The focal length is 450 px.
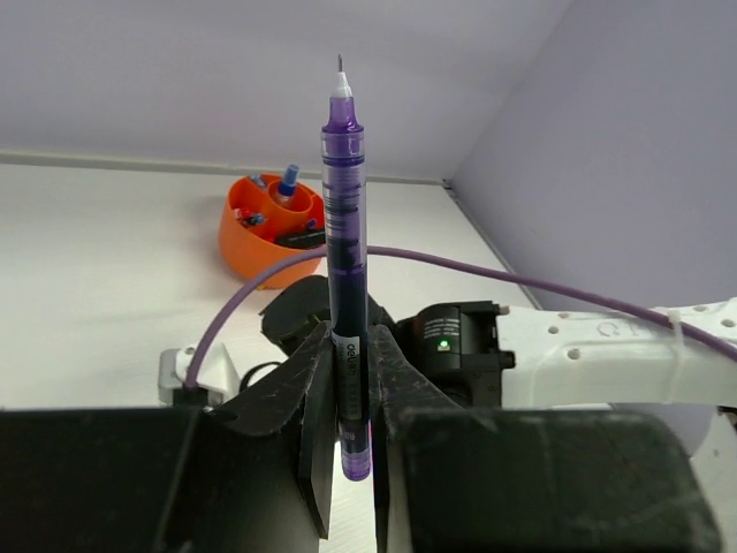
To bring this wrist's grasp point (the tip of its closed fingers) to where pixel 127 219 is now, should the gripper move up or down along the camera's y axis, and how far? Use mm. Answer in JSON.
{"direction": "up", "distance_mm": 99}

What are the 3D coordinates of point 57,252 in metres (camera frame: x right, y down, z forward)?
(-0.363, -0.035, 0.514)

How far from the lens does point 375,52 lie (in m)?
0.725

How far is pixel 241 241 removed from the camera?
54.8 cm

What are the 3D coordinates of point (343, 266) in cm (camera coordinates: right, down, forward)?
(-0.7, -0.4, 11.1)

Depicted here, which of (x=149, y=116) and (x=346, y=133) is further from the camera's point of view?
(x=149, y=116)

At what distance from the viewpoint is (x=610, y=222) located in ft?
2.629

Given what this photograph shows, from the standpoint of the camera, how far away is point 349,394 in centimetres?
13.2

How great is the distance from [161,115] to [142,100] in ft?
0.112

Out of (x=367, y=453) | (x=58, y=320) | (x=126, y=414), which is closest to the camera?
(x=126, y=414)

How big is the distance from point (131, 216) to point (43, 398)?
10.49 inches

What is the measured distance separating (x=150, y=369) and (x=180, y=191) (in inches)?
11.70

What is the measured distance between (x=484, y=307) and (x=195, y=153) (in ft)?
1.907

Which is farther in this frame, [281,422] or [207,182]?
[207,182]

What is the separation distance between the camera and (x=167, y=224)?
0.612 meters

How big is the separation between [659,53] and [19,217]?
946mm

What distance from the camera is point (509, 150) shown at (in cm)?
95.3

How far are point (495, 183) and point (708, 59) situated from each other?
41.3 centimetres

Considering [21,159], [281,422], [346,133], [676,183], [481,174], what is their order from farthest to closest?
[481,174] → [676,183] → [21,159] → [346,133] → [281,422]

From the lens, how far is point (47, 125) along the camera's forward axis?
1.918 feet

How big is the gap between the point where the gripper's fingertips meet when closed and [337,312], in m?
0.031

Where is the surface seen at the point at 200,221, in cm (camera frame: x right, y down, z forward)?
(-24.4, -8.7, 64.1)

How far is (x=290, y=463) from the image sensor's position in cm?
6.7

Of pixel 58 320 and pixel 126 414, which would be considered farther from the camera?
pixel 58 320

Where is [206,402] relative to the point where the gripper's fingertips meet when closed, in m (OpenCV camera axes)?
(-0.104, 0.064, 0.150)

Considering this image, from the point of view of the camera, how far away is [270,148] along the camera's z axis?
0.776 m

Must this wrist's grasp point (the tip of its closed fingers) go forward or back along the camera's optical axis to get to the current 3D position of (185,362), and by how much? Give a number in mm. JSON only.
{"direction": "forward", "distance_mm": 159}
